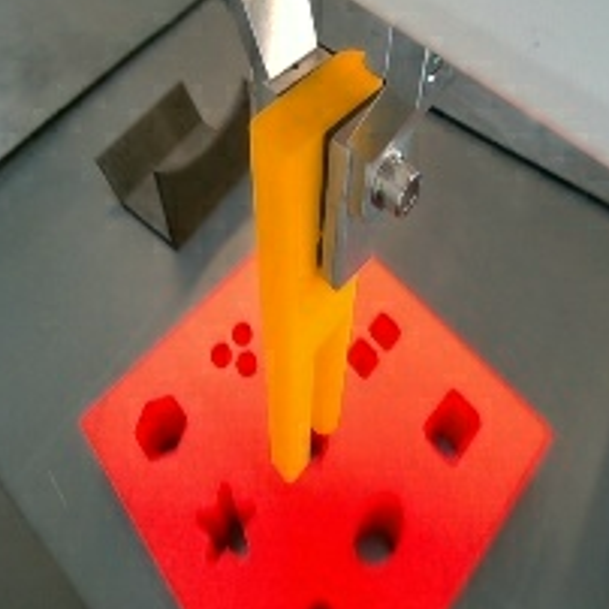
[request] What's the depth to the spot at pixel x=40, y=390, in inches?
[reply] 15.2
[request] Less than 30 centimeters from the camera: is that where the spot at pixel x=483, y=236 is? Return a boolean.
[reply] False
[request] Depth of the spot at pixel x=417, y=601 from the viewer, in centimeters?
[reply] 26.6
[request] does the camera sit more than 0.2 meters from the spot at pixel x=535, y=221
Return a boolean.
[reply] True
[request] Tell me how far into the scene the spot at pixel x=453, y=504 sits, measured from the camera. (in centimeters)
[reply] 29.2
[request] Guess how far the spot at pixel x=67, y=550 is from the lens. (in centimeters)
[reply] 32.7
